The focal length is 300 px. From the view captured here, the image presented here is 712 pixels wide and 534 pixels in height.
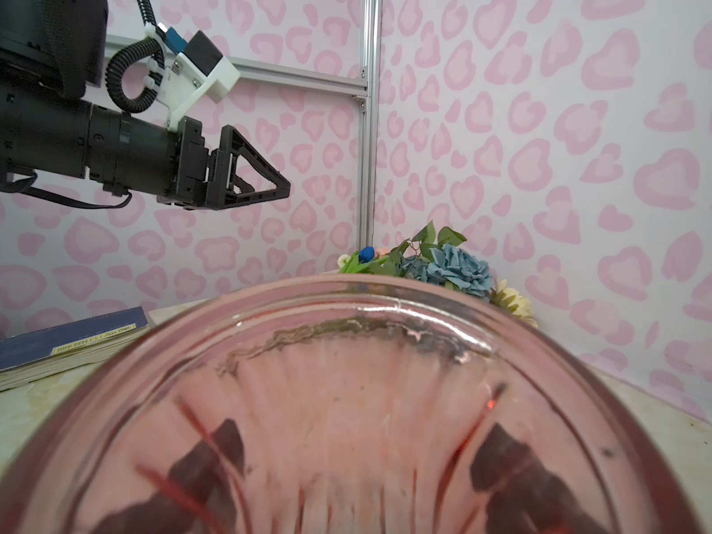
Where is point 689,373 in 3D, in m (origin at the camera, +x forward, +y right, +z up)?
(0.356, 0.399, -0.119)

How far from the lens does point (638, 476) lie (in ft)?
0.159

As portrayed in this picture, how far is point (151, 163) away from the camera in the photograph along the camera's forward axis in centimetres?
24.6

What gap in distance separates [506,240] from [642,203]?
179mm

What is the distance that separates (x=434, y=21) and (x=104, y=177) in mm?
613

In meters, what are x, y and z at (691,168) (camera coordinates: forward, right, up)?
(0.333, 0.374, 0.103)

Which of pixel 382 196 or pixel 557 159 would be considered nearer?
pixel 557 159

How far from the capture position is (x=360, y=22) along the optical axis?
2.252 feet

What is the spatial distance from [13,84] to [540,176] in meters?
0.573

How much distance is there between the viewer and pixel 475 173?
1.805 feet

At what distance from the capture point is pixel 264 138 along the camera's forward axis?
2.113 ft

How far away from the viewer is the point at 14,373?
351mm

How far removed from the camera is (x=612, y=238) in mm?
399

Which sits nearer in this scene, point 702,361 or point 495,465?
point 495,465

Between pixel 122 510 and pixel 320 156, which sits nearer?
pixel 122 510

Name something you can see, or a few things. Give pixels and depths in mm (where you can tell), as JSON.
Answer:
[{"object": "blue book", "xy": [55, 344], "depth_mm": 404}, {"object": "vase", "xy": [347, 333]}]

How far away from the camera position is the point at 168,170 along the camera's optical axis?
255 mm

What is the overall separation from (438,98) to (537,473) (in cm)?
64.0
